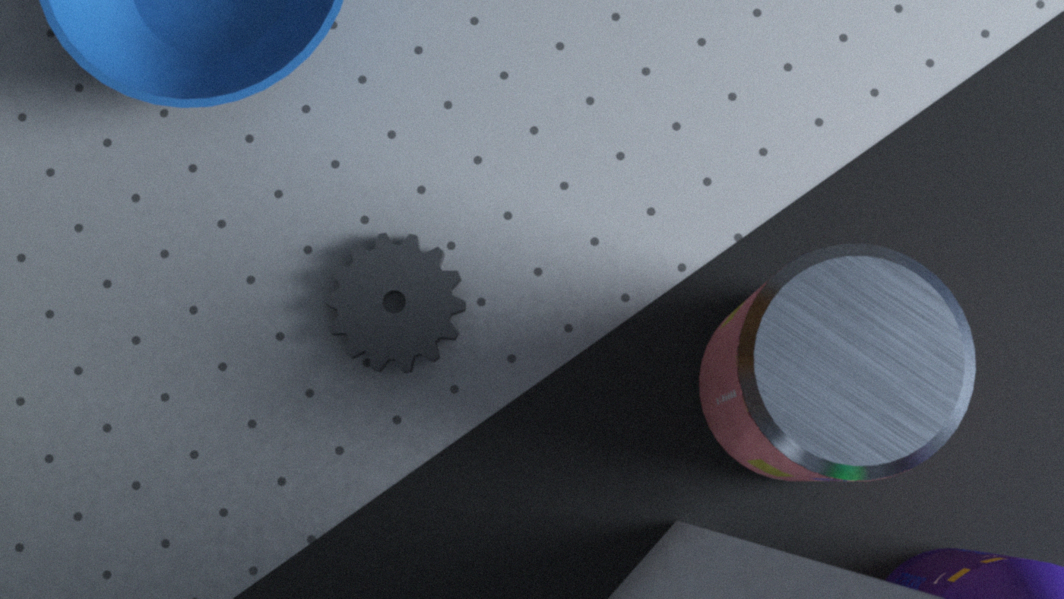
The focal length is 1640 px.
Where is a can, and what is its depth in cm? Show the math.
Location: (840, 368)
Edge pixels: (837, 245), (837, 480)
Size in pixels = 480 - 245 = 235 px
Actual size: about 6.5 cm
Depth = focal length * actual size / size in pixels = 1640 * 6.5 / 235 = 45.4 cm
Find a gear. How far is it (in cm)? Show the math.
Location: (387, 280)
Edge pixels: (323, 300), (465, 305)
Size in pixels = sqrt((465 - 323)^2 + (305 - 300)^2) = 142 px
Actual size: about 4.9 cm
Depth = focal length * actual size / size in pixels = 1640 * 4.9 / 142 = 56.6 cm
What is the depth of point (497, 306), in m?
0.578
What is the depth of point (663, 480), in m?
0.570
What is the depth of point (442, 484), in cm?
57.1
